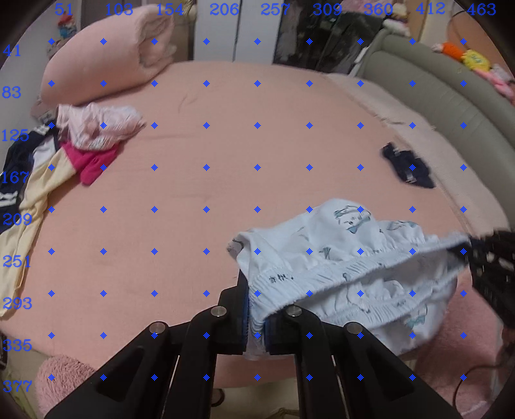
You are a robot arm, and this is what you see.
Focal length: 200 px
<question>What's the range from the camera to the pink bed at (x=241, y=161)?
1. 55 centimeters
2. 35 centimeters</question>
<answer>2</answer>
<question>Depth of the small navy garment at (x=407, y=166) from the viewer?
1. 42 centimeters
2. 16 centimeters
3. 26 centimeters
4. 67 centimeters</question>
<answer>1</answer>
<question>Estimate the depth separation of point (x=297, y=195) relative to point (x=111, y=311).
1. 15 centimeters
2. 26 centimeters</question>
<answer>1</answer>
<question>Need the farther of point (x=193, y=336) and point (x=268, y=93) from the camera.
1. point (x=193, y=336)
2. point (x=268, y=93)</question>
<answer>2</answer>
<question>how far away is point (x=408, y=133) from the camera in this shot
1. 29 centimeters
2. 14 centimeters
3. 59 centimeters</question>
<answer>3</answer>
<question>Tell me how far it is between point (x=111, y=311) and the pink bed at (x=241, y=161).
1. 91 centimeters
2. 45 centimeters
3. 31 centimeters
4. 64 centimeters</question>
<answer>3</answer>
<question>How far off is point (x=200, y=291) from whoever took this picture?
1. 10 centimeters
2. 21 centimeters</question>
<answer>2</answer>
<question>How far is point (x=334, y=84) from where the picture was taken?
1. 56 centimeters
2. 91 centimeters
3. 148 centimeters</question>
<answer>2</answer>
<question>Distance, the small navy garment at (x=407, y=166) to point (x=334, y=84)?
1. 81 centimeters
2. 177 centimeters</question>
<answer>1</answer>
